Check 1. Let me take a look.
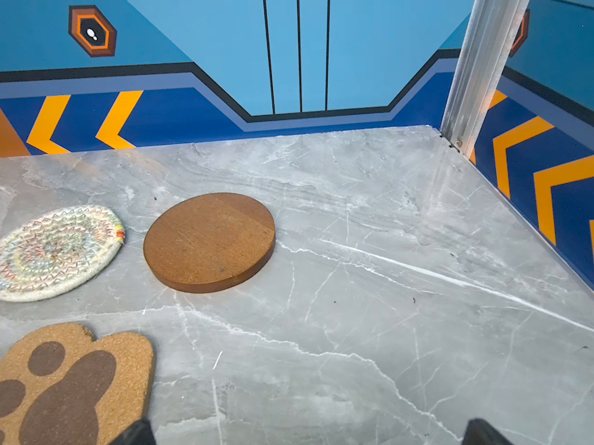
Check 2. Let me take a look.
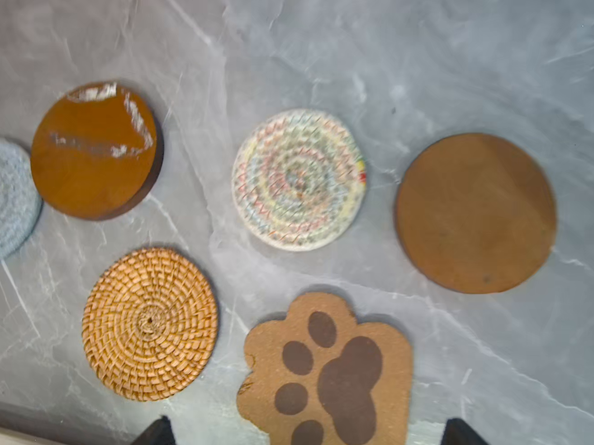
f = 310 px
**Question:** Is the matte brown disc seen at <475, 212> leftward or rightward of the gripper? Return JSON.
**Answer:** {"value": "right"}

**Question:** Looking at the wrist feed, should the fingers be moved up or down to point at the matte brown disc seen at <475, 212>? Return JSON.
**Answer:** {"value": "up"}

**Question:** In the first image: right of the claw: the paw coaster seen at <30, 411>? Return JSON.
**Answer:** {"value": false}

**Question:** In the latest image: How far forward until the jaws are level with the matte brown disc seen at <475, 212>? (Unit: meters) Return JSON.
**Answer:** {"value_m": 0.146}

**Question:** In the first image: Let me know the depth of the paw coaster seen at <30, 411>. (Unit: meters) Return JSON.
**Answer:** {"value_m": 0.170}

